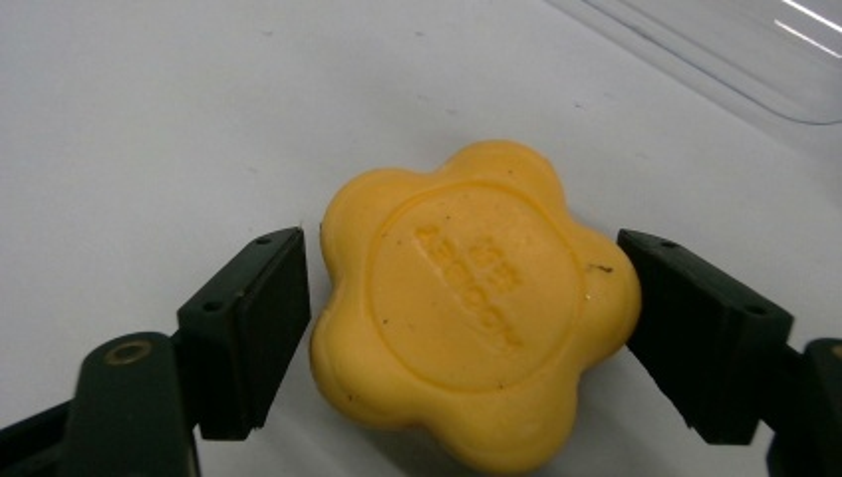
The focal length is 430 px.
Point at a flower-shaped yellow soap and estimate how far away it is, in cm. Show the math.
Pixel: (483, 303)
Edges: (323, 237), (613, 351)
Apparent span = sqrt((613 - 323)**2 + (351 - 237)**2) = 312 px
Actual span ~ 5.2 cm
Depth = focal length * actual span / apparent span = 430 * 5.2 / 312 = 7.2 cm
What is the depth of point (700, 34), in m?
0.14
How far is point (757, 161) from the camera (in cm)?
12.3
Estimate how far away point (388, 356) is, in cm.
7.6
